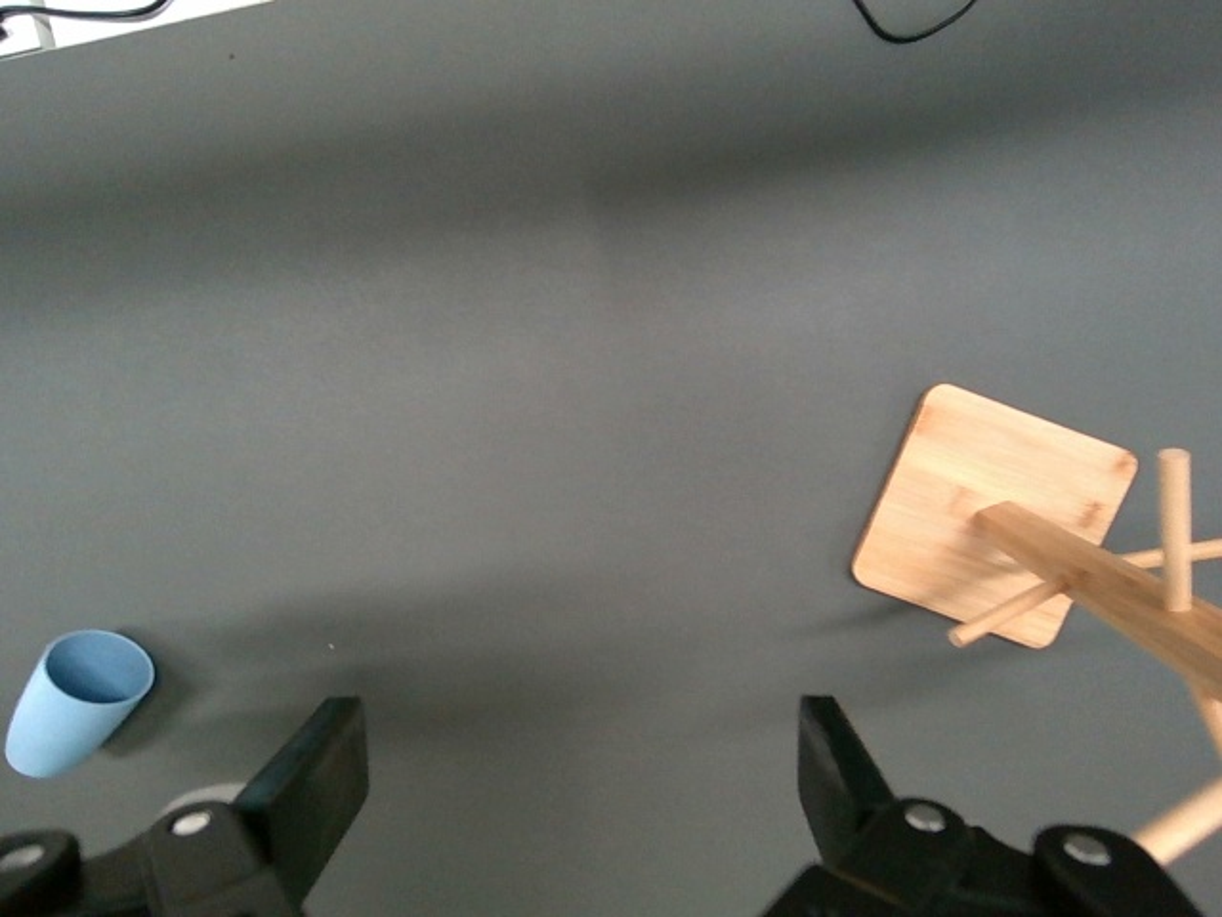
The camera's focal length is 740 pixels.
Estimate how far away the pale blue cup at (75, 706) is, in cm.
56.5
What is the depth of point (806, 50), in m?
0.513
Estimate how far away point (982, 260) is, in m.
0.521
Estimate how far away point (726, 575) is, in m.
0.571
